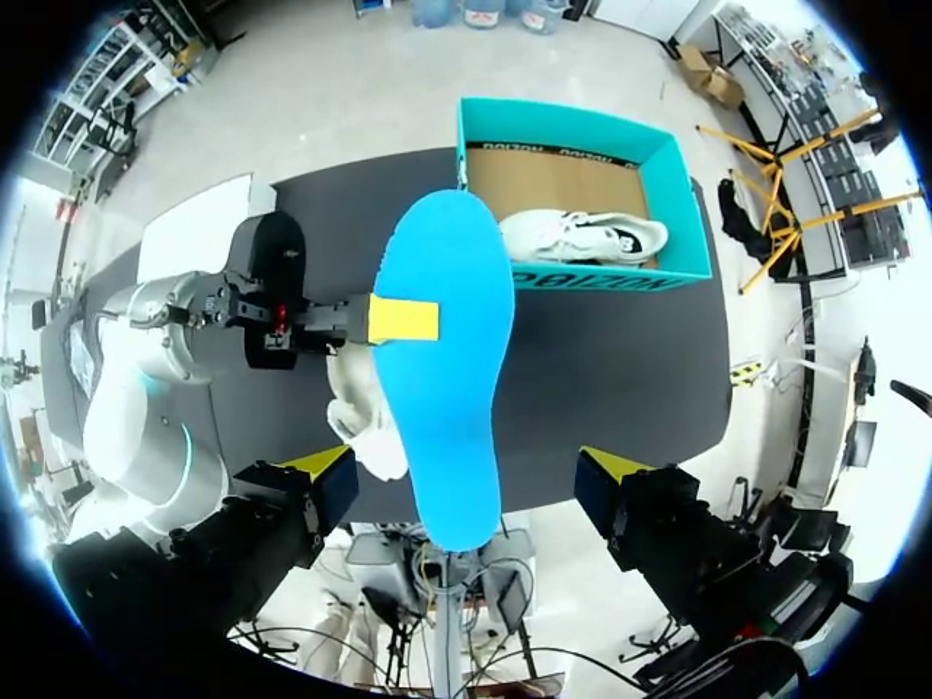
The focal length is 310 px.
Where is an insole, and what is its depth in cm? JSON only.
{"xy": [444, 255], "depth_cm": 18.8}
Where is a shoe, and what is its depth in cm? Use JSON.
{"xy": [539, 233], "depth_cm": 44.2}
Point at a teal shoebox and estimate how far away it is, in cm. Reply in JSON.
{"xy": [526, 153], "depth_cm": 51.1}
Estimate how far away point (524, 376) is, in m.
0.525
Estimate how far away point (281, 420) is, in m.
0.501
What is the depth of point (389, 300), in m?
0.166
